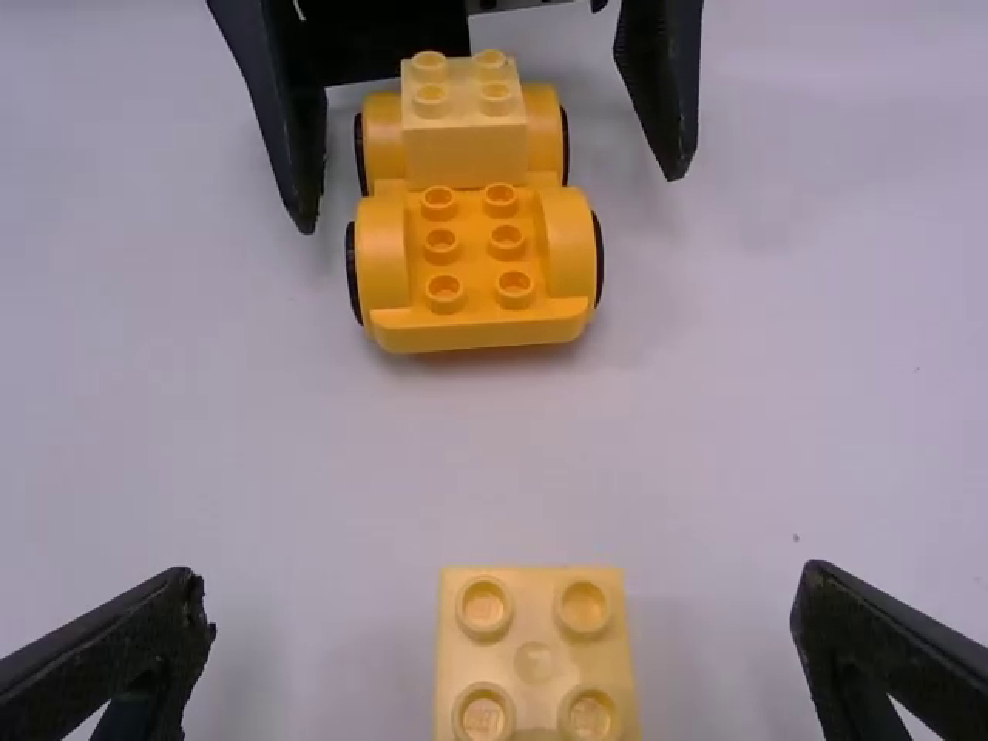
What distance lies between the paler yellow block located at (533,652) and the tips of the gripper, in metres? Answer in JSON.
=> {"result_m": 0.010}
